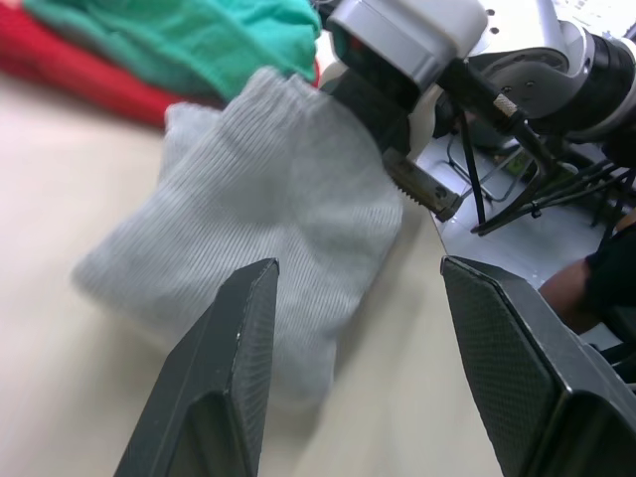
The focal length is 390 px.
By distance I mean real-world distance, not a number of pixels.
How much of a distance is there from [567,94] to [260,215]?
206 mm

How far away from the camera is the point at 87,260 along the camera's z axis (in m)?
0.109

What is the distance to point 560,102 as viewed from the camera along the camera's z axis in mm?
232

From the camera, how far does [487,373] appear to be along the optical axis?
0.074 m

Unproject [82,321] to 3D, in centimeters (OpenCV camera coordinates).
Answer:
(-7.4, 2.7, 12.2)

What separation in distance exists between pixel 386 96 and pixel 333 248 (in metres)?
0.067

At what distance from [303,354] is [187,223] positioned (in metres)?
0.056

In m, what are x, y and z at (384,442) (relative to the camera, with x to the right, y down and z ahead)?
(0.023, 0.072, 0.135)

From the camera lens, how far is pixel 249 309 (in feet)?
0.233

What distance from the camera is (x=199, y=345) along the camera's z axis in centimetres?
6.4

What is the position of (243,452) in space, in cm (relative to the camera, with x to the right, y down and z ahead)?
(-1.1, 3.4, 6.1)

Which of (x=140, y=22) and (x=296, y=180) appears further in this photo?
(x=140, y=22)

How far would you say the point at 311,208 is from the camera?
0.487 feet

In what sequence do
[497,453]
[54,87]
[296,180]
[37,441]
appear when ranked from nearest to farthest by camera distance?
[497,453] → [37,441] → [296,180] → [54,87]

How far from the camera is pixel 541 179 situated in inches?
8.26

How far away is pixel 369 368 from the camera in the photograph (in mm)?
153

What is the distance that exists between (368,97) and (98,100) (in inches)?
5.89

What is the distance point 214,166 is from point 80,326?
0.214 feet

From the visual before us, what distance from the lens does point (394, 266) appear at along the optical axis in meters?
0.204

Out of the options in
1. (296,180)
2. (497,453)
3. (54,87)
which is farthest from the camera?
(54,87)

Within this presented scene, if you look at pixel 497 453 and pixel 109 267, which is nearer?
pixel 497 453

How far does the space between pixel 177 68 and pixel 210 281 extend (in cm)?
17.1

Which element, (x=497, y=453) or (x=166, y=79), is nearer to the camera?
(x=497, y=453)
